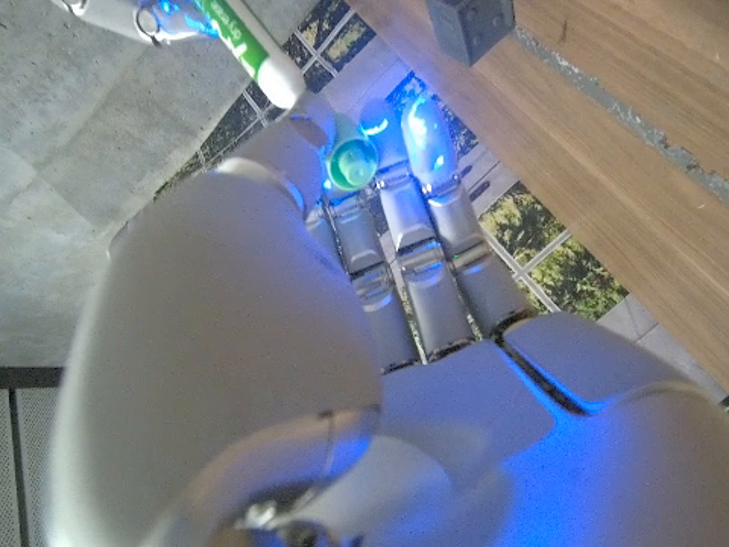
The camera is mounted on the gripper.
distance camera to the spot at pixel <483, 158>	58.5cm.
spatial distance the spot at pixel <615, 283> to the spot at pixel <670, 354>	10.4cm.
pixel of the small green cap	<351, 160>
